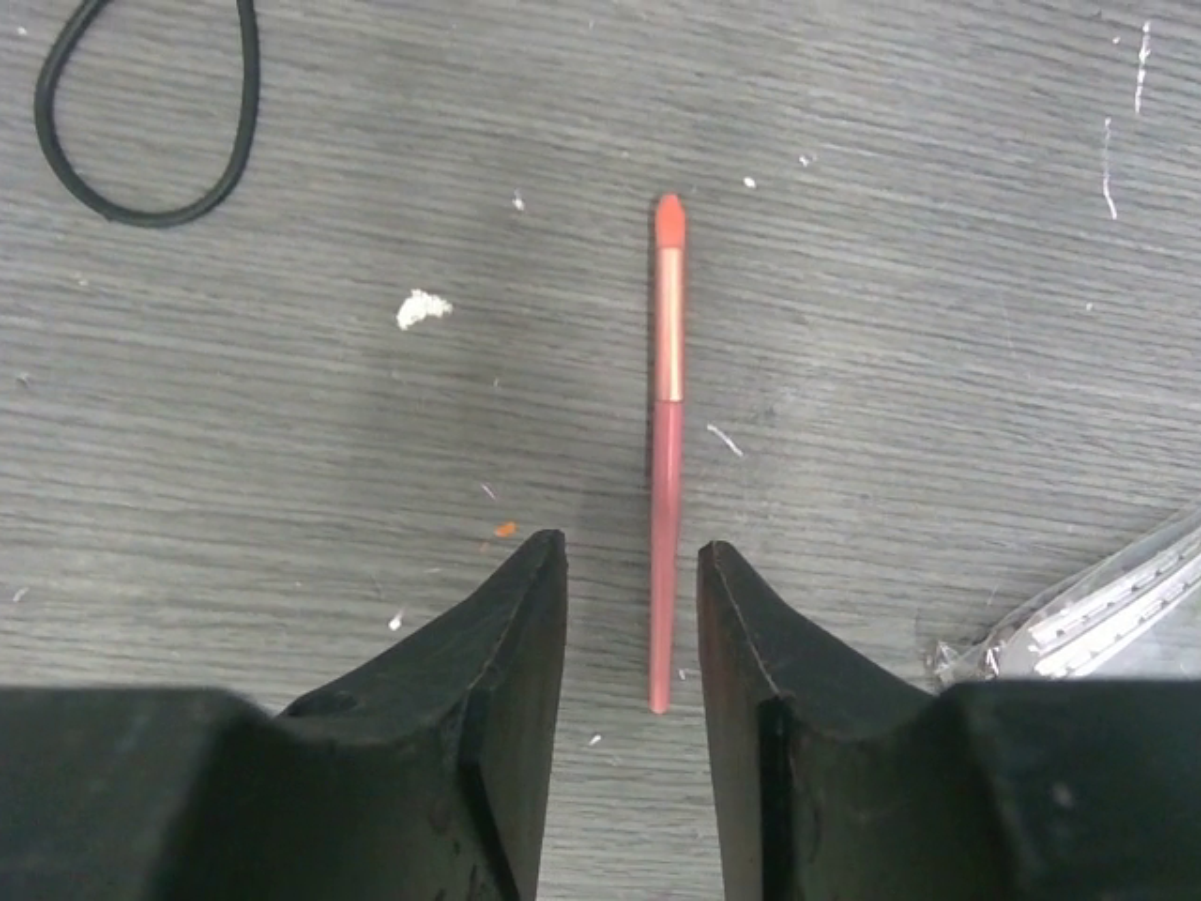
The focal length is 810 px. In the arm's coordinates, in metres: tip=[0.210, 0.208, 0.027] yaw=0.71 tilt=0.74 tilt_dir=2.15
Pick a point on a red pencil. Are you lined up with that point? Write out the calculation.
Red pencil: at (668, 214)
Spot straight below the gripper: (620, 536)
Error right in the picture ≈ 0.010 m
Error up in the picture ≈ 0.064 m
Picture right, in the arm's axes = (cos(yaw), sin(yaw)) = (cos(0.71), sin(0.71)) = (0.758, 0.652)
Picture up, in the arm's axes = (-sin(yaw), cos(yaw)) = (-0.652, 0.758)
Move = error right × picture right + error up × picture up = 0.010 × (0.758, 0.652) + 0.064 × (-0.652, 0.758) = (-0.034, 0.055) m
Target = tip + move = (0.210, 0.208) + (-0.034, 0.055) = (0.176, 0.263) m
Length of the move = √((-0.034)² + 0.055²) = 0.065 m
Lined up (within 0.02 m)? 0.065 ≥ 0.02, so no
